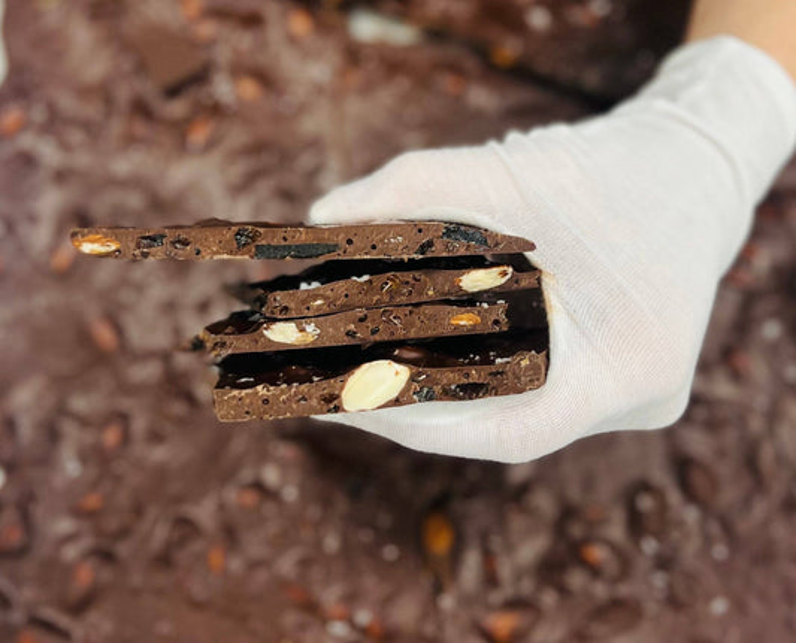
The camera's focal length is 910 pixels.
The width of the sliced almond at (374, 385) is 1.3 cm.
Along its longest axis, the stack of chocolate bark at (359, 314) measures 14.7 cm.
The bigger of the two, the chocolate bark piece at (296, 242) or the sliced almond at (374, 385), is the chocolate bark piece.
The straight-line distance between the stack of chocolate bark at (359, 314) and the chocolate bark piece at (296, 242) is 2.9 cm.
The depth of the sliced almond at (374, 385) is 27.8 cm.
